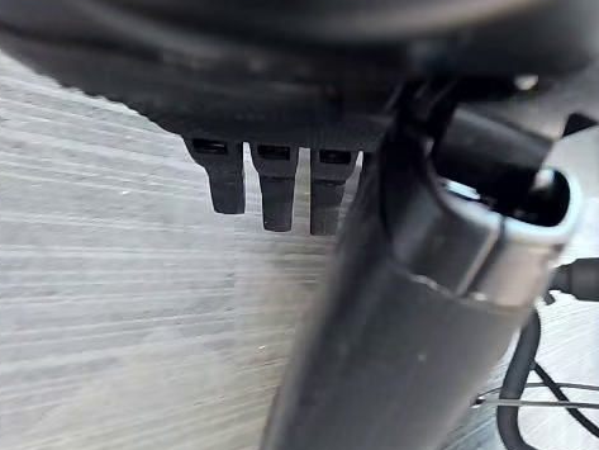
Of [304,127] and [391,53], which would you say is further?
[304,127]

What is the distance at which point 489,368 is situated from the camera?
6.6 cm

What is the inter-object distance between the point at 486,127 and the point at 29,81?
0.765 m

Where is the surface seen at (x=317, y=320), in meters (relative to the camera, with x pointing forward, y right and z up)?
(0.072, 0.003, -0.018)

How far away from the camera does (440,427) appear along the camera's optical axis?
0.228 ft

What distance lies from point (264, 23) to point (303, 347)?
0.056m

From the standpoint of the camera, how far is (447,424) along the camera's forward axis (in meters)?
0.070

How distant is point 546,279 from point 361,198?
0.109 ft

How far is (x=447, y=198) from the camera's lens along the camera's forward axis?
5.4 centimetres

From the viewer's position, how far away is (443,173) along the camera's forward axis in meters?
0.059

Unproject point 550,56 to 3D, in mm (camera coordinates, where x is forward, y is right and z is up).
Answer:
(48, 33, 22)

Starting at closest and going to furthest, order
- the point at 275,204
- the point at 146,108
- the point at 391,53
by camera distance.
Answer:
1. the point at 391,53
2. the point at 146,108
3. the point at 275,204

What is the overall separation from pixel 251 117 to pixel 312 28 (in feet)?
0.087

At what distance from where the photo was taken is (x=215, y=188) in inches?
5.94

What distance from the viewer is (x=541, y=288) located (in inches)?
2.33

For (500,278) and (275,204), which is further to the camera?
(275,204)

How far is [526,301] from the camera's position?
2.32 inches

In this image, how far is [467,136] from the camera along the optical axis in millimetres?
55

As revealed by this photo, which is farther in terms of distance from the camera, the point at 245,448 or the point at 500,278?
the point at 245,448

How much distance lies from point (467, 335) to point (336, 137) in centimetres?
4.5

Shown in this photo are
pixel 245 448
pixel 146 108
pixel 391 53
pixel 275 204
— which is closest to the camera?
pixel 391 53

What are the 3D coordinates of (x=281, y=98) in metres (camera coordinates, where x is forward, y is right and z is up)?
(0.059, -0.003, 0.019)
